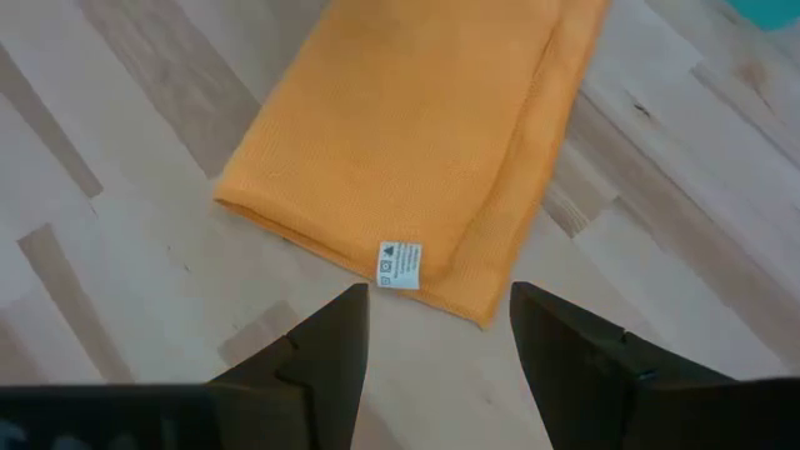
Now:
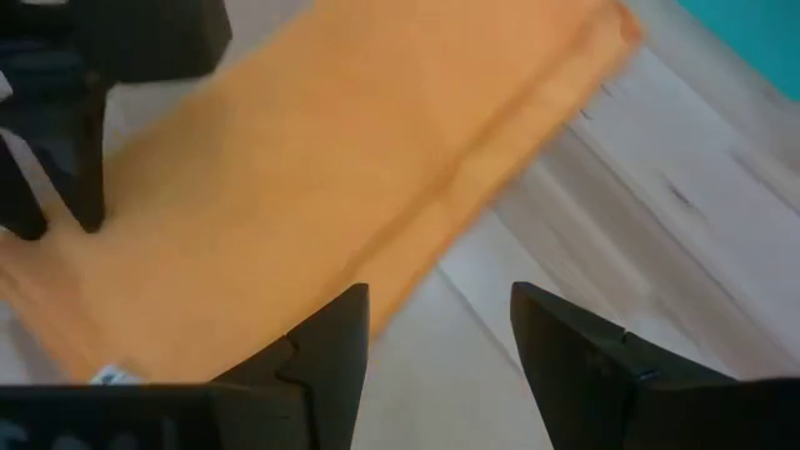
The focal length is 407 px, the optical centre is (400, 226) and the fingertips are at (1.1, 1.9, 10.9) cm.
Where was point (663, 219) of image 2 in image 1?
[628, 133]
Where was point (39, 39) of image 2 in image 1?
out of view
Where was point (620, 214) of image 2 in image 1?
[589, 130]
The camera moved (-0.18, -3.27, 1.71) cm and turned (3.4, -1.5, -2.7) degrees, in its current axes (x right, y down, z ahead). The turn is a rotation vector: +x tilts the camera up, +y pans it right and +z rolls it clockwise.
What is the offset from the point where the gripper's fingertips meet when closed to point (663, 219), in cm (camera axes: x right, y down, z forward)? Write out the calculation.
Match in image 1: (628, 133)
Lens distortion: small
With the camera's turn undone = (628, 133) rotated by (-3.4, 1.5, 2.7) degrees = (643, 168)
Parallax in y = 168 - 219 = -51 px
Pixels from centre = 168 - 226 = -58 px
Depth = (focal length * move down - pixels from centre * move ahead) / parallax = (407 * (-3.27) - (-58) * 1.71) / (-51) = (-1330.89 - (-99.18)) / (-51) = -1231.71 / (-51) = 24.2 cm
Right of the camera: about 15.9 cm
Down from the camera: about -0.5 cm
From the fingertips = (right, down, depth) - fingertips = (15.9, -0.5, 24.2) - (1.1, 1.9, 10.9) = (14.8, -2.4, 13.3) cm
Would closing now pinch that exact spot? no
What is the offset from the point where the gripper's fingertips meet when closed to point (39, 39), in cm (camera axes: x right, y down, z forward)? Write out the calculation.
Match in image 1: out of view, so can't triangulate
Depth: about 15.2 cm
Right of the camera: about -13.6 cm
Down from the camera: about -7.1 cm
From the fingertips = (right, down, depth) - fingertips = (-13.6, -7.1, 15.2) - (1.1, 1.9, 10.9) = (-14.7, -9.0, 4.3) cm
Would closing now pinch that exact spot? no
